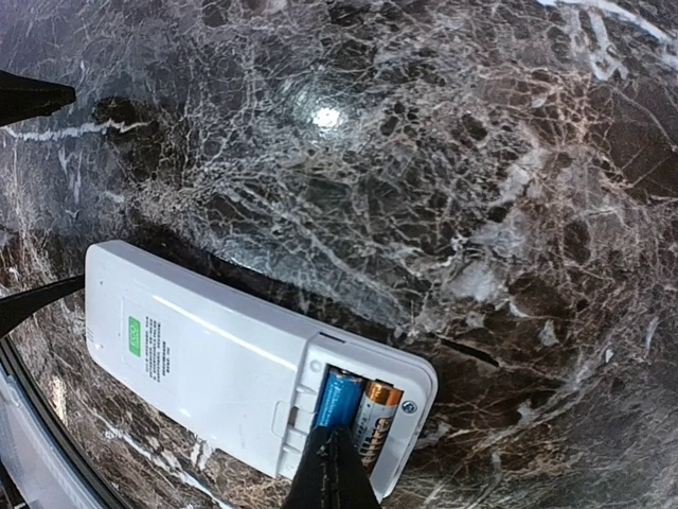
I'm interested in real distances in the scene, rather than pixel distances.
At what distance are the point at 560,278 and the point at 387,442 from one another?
0.063 meters

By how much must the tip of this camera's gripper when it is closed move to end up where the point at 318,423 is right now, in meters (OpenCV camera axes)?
(-0.003, -0.005, 0.000)

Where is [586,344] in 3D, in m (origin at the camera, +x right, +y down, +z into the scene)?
(0.067, 0.023, 0.077)

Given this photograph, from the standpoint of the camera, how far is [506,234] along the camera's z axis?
84 mm

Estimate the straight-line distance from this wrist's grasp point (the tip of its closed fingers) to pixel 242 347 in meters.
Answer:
0.036

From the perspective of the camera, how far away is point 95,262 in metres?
0.122

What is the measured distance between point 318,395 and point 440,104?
84 mm

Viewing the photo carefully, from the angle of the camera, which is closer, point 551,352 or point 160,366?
point 551,352

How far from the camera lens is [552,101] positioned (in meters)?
0.074

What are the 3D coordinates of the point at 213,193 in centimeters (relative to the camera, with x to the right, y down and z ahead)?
(-4.0, -2.1, 12.0)

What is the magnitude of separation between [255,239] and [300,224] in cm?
1.7

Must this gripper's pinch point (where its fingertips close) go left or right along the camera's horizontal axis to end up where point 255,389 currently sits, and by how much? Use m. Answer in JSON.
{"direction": "left", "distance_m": 0.022}

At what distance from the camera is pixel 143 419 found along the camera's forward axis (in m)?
0.156

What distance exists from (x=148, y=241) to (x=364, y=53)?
0.356 feet

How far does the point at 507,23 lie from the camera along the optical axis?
0.248 ft

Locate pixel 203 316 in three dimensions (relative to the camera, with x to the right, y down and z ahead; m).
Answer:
(-0.038, 0.018, 0.104)

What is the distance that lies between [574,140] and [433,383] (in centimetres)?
7.2

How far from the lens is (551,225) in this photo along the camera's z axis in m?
0.079

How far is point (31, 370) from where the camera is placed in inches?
9.13

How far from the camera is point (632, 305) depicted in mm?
70

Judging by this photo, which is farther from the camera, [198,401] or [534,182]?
[198,401]

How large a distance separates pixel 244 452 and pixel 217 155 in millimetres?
100

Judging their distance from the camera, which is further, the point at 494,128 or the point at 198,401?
the point at 198,401

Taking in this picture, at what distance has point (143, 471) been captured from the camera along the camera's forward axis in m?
0.167

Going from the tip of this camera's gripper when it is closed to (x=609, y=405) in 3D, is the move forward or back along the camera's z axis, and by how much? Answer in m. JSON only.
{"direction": "back", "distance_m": 0.020}
